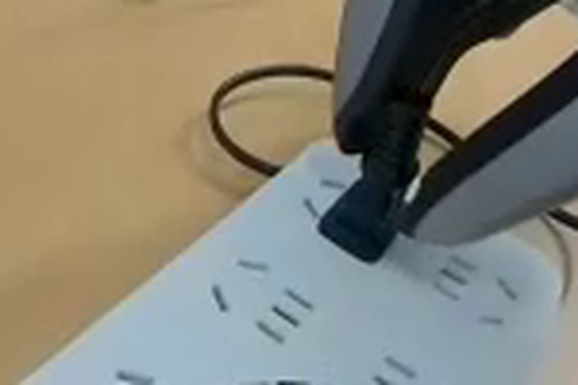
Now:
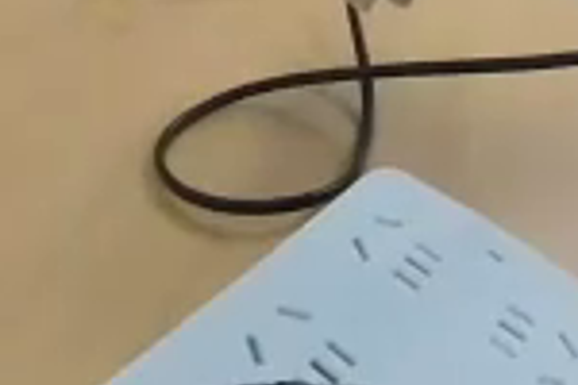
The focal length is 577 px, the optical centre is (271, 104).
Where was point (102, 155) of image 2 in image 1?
[128, 152]
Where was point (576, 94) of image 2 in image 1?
out of view
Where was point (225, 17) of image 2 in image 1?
[247, 31]
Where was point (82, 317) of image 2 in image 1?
[106, 302]
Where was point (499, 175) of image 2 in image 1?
hidden
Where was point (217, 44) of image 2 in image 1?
[239, 55]
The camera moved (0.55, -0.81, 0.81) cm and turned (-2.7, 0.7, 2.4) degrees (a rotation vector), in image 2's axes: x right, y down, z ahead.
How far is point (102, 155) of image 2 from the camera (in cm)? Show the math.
Same point in image 1: (128, 152)
Lens distortion: small
Corrected for the turn = (128, 152) rotated by (2.7, -0.7, -2.4) degrees = (123, 131)
Parallax in y = 131 − 155 = -24 px
Pixels from centre = 131 − 104 = 27 px
Depth = (focal length × move down − pixels from centre × move ahead) ÷ parallax = (577 × (-0.81) − 27 × 0.81) ÷ (-24) = (-467.37 − 21.87) ÷ (-24) = -489.24 ÷ (-24) = 20.4 cm
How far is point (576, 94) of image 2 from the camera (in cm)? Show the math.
Same point in image 1: out of view, so can't triangulate
Estimated depth ≈ 29.6 cm
